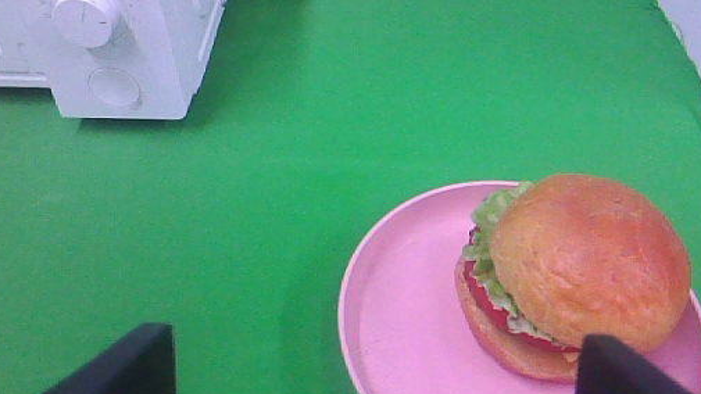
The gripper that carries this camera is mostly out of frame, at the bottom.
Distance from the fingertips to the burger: 9.0 inches.
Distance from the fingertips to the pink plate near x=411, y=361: 10.7 inches.
